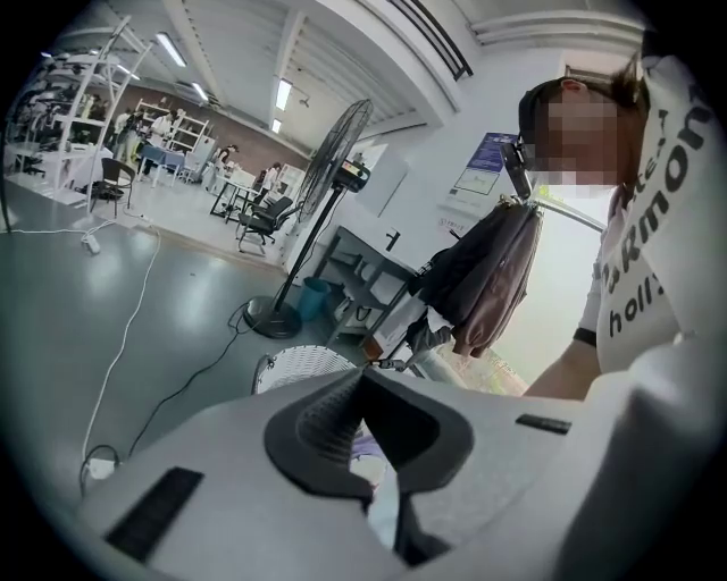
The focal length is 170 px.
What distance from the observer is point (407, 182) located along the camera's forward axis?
158.3cm

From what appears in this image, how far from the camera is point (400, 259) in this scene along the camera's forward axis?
55.54 inches

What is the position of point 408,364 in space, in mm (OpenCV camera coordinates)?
(405, 655, 1349)

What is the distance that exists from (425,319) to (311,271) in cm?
116.6

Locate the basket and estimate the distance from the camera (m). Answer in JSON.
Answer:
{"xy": [301, 365], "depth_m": 0.552}

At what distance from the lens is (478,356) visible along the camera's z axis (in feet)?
2.164

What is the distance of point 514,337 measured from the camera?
92.0 cm

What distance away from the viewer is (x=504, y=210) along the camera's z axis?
628 millimetres

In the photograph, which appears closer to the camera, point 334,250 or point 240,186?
point 334,250

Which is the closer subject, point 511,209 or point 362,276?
point 511,209

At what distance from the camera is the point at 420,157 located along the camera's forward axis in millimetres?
1515

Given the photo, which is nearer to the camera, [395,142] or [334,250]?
[334,250]

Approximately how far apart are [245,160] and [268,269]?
4.594 m

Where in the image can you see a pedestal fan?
(340, 148)

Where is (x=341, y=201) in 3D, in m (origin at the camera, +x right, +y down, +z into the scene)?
(-0.165, -0.752, 1.407)

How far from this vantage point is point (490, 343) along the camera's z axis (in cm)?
62.7

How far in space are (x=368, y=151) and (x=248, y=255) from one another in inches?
80.69

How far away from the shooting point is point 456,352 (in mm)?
624

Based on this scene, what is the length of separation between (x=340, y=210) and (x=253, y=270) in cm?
97.8
